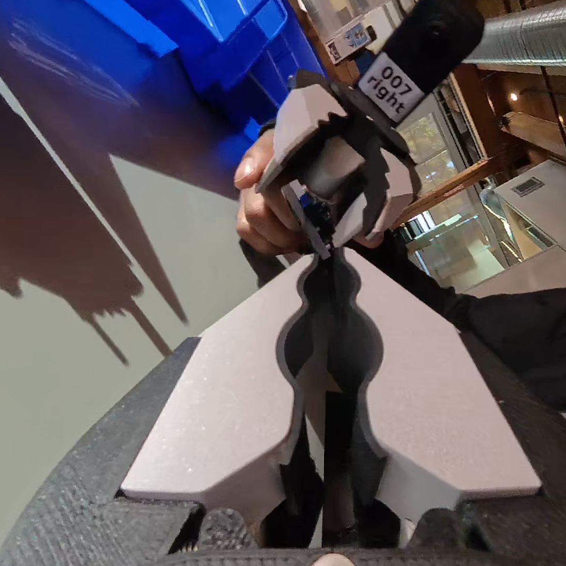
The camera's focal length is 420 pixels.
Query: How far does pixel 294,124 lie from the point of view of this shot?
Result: roughly 7.7 inches
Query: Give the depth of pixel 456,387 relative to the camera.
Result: roughly 3.0 inches
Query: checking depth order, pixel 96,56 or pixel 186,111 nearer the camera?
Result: pixel 96,56
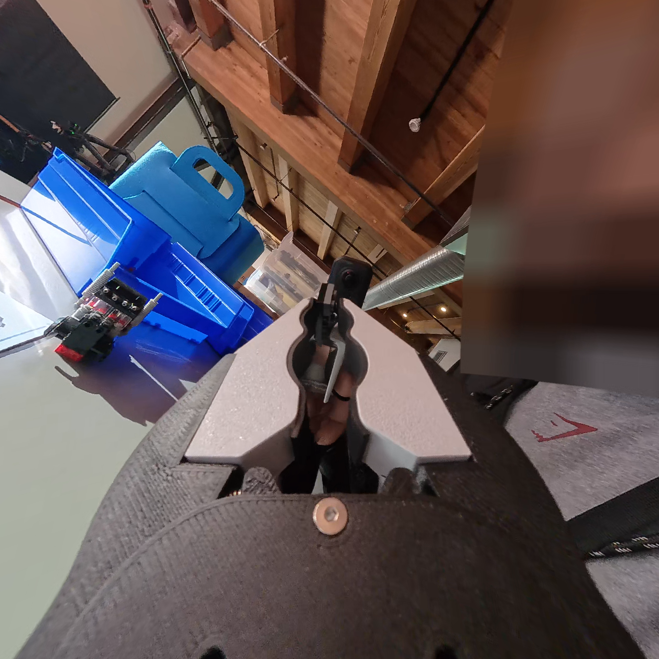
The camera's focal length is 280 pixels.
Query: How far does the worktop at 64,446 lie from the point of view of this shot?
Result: roughly 5.7 inches
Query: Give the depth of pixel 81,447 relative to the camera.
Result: roughly 6.0 inches
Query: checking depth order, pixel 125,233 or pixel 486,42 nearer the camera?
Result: pixel 125,233
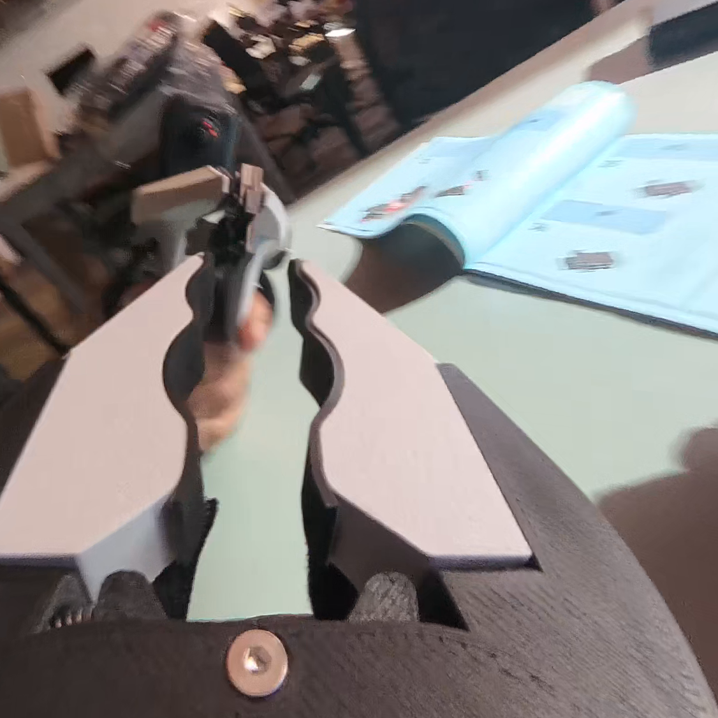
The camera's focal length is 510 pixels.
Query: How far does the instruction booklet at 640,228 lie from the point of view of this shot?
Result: roughly 10.5 inches
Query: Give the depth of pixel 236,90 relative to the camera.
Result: roughly 130.6 inches
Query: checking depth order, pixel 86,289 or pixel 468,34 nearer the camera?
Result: pixel 468,34
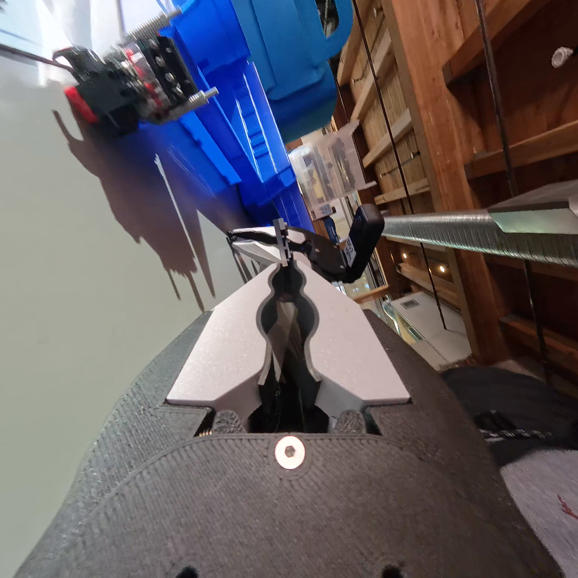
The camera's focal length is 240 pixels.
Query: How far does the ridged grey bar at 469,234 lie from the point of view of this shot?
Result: roughly 105.7 inches
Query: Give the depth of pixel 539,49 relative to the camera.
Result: roughly 88.6 inches
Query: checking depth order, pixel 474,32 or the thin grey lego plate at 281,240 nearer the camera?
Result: the thin grey lego plate at 281,240
